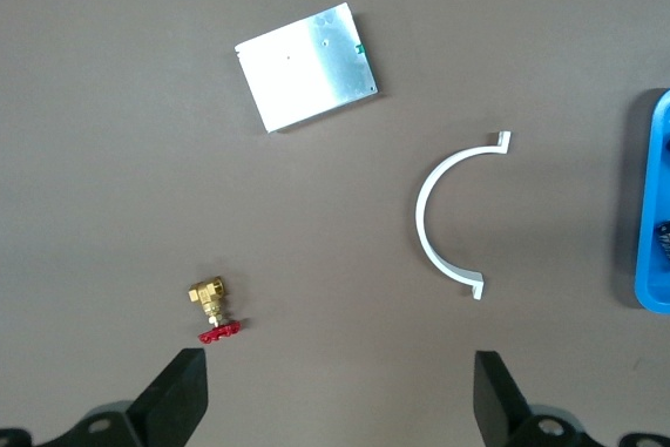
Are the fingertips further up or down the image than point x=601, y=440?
Up.
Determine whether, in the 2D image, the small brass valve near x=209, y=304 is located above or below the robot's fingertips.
Above.
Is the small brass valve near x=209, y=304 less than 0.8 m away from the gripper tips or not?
Yes.
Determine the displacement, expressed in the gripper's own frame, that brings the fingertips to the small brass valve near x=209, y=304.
Left 0.185 m, down 0.095 m and forward 0.383 m.
